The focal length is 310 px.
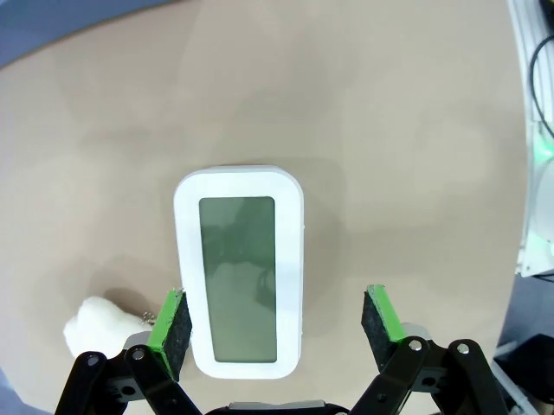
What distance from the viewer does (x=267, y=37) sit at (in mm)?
187

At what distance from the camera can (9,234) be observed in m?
0.21

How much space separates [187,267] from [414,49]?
0.21 metres

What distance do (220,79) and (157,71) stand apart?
45mm

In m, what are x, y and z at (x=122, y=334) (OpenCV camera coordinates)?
(-0.112, 0.088, 0.196)

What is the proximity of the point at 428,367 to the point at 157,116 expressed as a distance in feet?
0.68

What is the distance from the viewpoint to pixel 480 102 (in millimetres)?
198

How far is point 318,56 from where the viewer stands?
0.19 metres

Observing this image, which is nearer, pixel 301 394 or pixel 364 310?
pixel 364 310

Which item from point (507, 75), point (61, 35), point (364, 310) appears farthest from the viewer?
point (507, 75)

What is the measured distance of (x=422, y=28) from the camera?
18.5 cm

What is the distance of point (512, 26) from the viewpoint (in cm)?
18.0

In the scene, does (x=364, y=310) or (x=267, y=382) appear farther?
(x=267, y=382)

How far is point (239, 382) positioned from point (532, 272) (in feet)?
1.53

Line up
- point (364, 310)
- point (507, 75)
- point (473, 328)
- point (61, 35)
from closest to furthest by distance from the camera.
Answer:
1. point (364, 310)
2. point (61, 35)
3. point (507, 75)
4. point (473, 328)

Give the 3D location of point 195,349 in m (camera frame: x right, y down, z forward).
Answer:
(-0.053, 0.089, 0.185)

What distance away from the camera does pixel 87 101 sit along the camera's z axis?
7.55 inches

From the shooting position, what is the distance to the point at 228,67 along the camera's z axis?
191 millimetres

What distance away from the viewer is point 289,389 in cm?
25.2

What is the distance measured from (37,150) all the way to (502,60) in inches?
15.25

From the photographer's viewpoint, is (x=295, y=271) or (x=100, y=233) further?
(x=100, y=233)

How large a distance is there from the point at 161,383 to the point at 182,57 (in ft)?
0.63

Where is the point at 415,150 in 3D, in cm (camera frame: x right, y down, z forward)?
(9.9, -4.4, 20.6)
